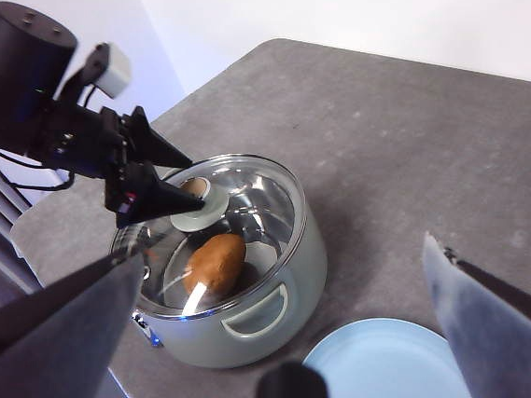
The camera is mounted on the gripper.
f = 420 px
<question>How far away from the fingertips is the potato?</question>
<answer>~37.7 cm</answer>
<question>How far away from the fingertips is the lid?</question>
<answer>~44.8 cm</answer>
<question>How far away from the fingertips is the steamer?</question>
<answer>~33.0 cm</answer>
